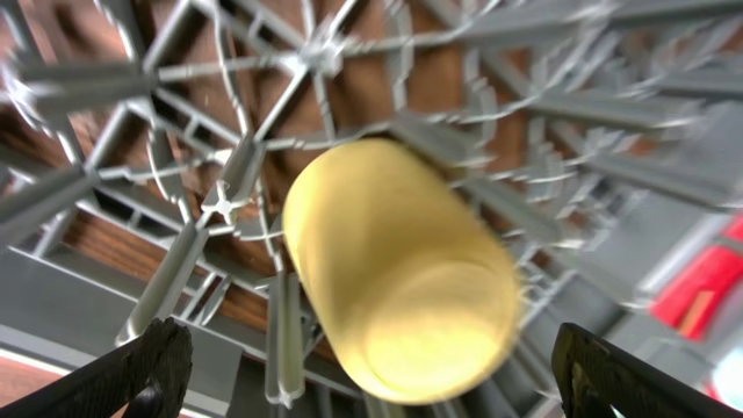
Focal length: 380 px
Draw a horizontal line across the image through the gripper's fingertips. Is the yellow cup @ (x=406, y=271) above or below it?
above
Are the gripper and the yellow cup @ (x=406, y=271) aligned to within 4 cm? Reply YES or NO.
YES
